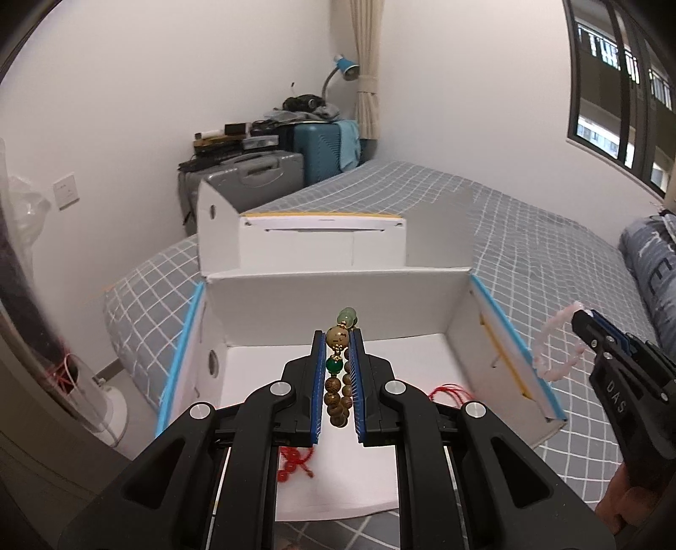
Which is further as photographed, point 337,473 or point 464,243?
point 464,243

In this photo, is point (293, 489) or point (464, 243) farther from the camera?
point (464, 243)

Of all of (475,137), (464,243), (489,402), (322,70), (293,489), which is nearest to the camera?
(293,489)

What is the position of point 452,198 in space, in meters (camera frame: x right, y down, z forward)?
(0.179, -0.123, 0.359)

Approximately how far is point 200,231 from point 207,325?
0.350ft

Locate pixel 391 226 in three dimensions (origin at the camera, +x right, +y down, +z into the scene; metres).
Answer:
(0.115, -0.108, 0.530)

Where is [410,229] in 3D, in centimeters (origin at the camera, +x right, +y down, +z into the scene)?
(15.3, -9.9, 51.3)

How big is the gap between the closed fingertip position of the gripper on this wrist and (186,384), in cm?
14.6

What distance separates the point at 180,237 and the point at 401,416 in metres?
1.06

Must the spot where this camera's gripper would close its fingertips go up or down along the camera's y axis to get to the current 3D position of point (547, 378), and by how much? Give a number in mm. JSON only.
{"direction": "down", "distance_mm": 60}

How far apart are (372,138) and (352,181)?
352 mm

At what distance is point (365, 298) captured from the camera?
0.31 metres

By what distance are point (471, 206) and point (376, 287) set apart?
18.0 centimetres

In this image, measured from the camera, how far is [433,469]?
0.145 ft

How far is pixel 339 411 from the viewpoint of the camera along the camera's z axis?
10.8cm

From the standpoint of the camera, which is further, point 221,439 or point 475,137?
point 475,137

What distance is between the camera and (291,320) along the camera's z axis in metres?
0.32

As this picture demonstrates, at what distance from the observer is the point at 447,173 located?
110.7 centimetres

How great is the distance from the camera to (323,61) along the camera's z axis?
3.388 feet

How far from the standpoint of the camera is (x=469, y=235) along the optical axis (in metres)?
0.32

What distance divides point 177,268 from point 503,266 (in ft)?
2.56

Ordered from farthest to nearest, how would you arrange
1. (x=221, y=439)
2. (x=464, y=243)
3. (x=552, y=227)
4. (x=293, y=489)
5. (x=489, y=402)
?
(x=552, y=227) > (x=464, y=243) > (x=489, y=402) > (x=293, y=489) > (x=221, y=439)

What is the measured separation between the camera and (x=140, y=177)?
66.0cm

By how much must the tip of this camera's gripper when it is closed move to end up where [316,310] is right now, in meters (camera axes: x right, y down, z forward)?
(-0.024, 0.004, 0.181)

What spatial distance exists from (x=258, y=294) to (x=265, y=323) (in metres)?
0.05

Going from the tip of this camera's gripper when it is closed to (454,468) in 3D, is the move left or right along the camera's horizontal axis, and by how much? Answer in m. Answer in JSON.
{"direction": "right", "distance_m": 0.035}

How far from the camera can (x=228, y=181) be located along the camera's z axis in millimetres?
719
